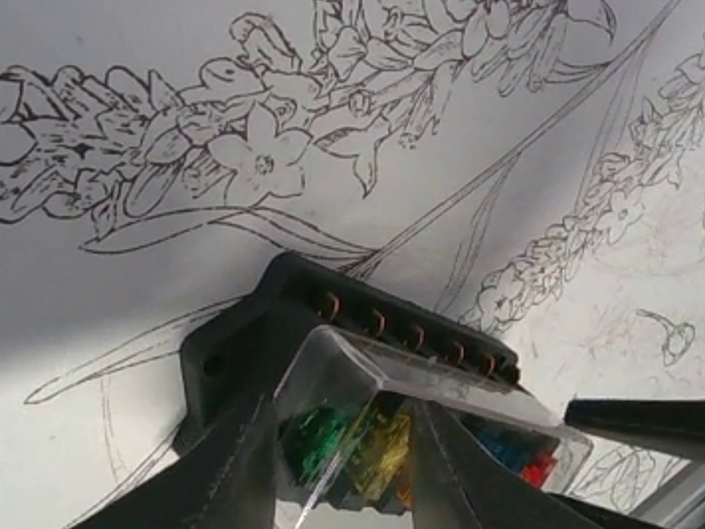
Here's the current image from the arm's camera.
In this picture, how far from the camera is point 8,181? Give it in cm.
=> Approximately 12.8 cm
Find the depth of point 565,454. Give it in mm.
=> Approximately 199 mm
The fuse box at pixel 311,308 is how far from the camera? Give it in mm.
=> Approximately 165 mm
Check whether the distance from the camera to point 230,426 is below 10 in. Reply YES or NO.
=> YES
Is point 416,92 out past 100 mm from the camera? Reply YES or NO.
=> YES
